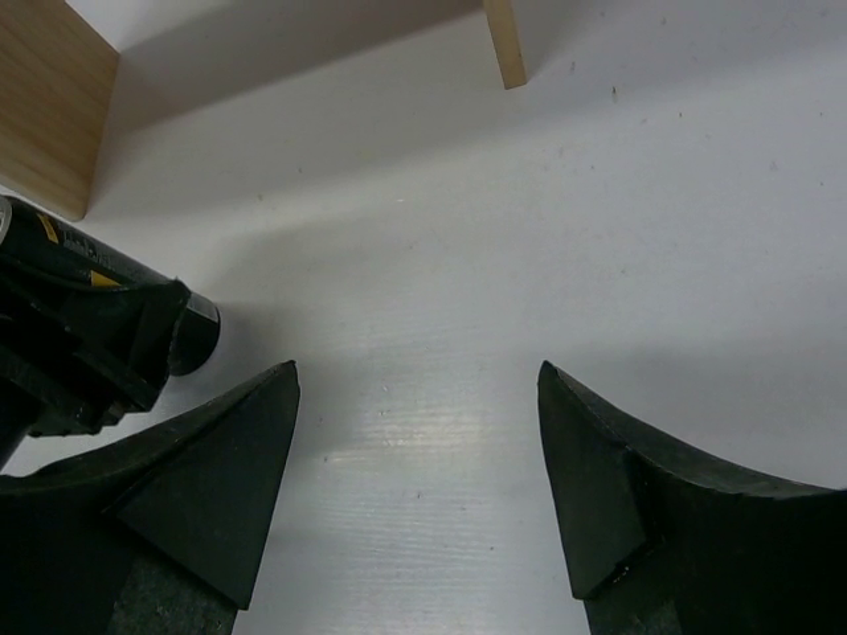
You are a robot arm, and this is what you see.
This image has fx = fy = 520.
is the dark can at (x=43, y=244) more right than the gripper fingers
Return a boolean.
False
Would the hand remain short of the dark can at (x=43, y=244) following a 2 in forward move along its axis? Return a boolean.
True
